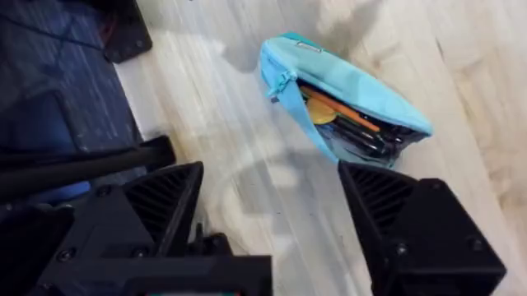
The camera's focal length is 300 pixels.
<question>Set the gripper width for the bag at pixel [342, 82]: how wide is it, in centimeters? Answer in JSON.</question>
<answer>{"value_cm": 10.4}</answer>
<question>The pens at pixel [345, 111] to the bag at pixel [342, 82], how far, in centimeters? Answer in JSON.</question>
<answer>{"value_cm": 4.3}</answer>
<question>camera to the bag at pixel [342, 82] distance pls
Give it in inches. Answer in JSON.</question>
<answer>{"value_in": 13.9}</answer>
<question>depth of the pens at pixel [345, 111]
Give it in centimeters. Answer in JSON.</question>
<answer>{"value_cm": 38.1}</answer>
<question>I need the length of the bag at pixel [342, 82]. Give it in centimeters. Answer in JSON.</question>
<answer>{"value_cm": 22.1}</answer>
